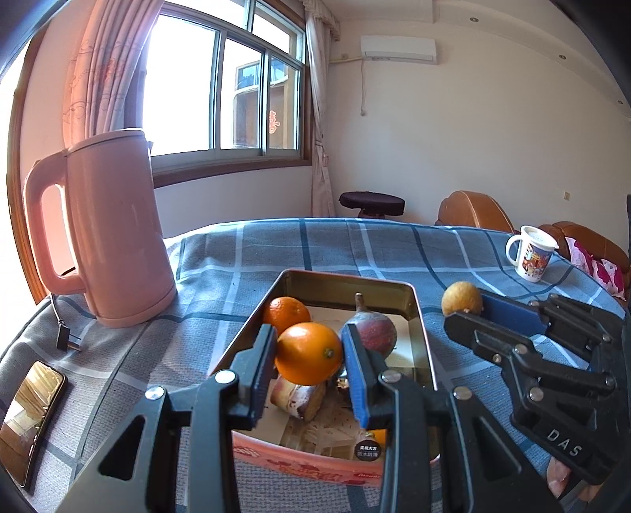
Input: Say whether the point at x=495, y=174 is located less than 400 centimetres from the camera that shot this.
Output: yes
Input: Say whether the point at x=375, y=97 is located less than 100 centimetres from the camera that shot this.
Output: no
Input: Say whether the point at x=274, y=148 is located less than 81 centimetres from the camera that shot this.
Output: no
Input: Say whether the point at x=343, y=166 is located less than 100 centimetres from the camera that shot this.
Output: no
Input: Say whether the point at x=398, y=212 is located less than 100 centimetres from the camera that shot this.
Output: no
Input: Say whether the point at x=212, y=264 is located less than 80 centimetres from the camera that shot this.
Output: yes
